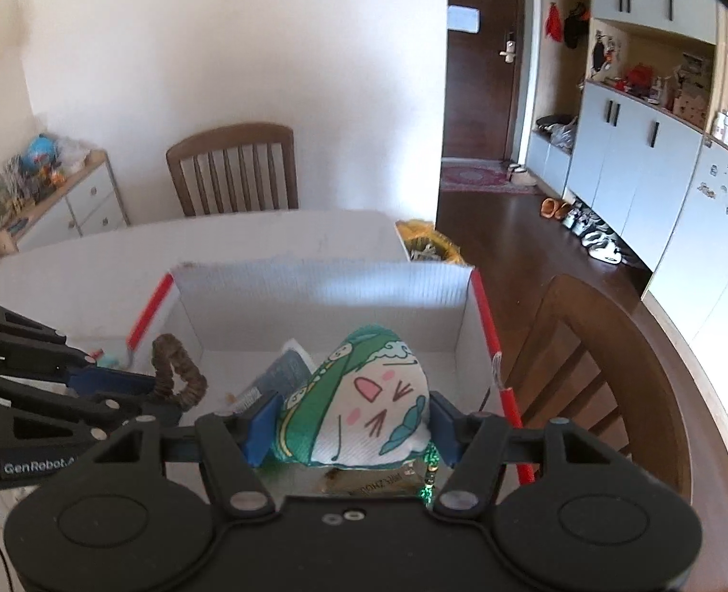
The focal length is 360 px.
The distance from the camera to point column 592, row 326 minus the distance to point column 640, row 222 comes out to -1.06 meters.
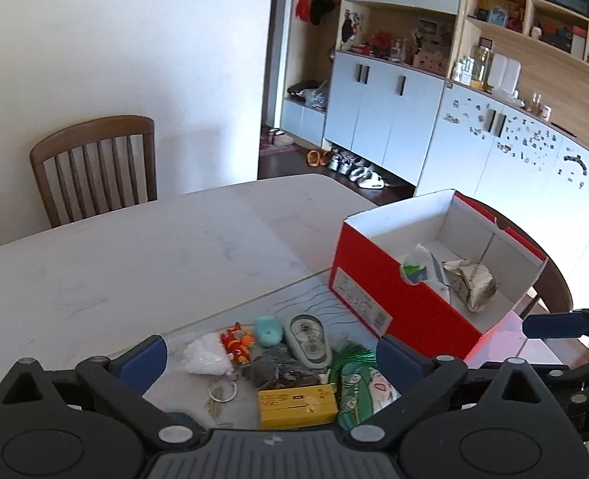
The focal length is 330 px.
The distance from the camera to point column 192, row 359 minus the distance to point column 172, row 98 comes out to -0.78 meters.
